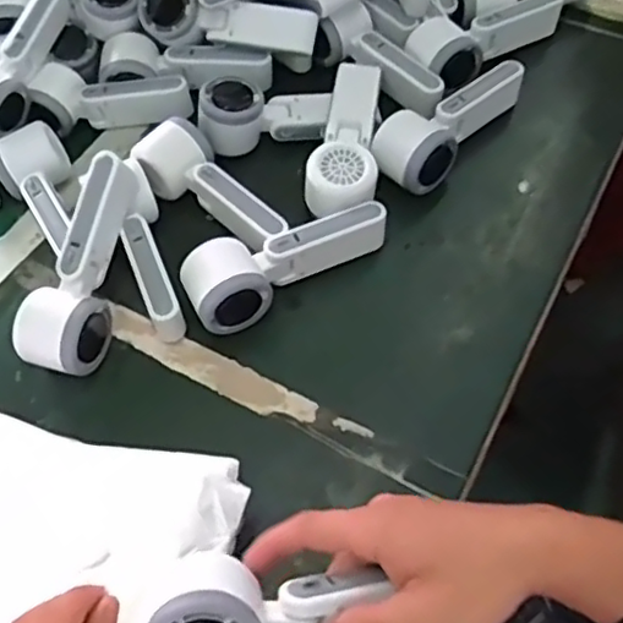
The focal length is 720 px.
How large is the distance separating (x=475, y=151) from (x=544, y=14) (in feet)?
0.539

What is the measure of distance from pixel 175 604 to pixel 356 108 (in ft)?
1.448

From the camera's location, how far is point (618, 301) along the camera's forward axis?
1406 millimetres

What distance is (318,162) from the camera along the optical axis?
58.3 cm

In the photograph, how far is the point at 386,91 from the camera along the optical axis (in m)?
0.682

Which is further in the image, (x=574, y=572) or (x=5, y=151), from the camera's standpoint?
(x=5, y=151)

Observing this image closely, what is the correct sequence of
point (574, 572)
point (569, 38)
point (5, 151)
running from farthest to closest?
1. point (569, 38)
2. point (5, 151)
3. point (574, 572)

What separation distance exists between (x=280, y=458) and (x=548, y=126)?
399mm

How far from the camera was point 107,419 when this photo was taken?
1.806 feet

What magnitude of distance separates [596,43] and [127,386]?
0.568 metres

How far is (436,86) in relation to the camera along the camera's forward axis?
652 mm

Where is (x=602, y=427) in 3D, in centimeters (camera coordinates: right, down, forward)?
(52.6, 20.7, 135.4)

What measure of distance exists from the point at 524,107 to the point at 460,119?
9.4 cm

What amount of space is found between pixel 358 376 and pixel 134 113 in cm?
32.7

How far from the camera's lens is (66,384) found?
0.557m

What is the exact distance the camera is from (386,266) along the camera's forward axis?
0.615 metres

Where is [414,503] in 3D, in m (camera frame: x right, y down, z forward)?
(0.053, 0.099, 0.388)

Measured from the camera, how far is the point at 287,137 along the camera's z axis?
651mm

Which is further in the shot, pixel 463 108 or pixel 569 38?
pixel 569 38

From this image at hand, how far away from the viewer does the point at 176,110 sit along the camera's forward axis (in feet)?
2.214

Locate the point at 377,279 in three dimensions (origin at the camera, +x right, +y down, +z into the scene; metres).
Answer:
(0.055, -0.029, 0.621)

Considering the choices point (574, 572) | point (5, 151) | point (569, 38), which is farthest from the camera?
point (569, 38)
